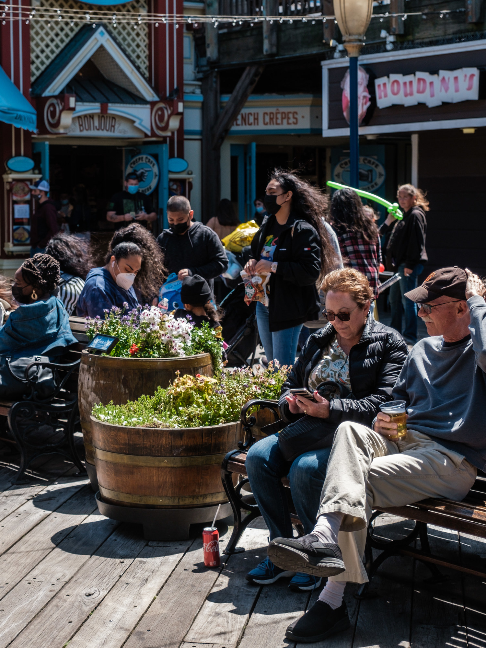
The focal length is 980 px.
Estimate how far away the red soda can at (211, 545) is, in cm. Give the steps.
Opposite edges: (209, 527), (212, 567)
Physical size ≈ 17.3 cm
Apparent size = √((212 − 209)² + (567 − 527)²) = 40 px
Depth = focal length × physical size ÷ apparent size = 980 × 17.3 ÷ 40 = 423.9 cm
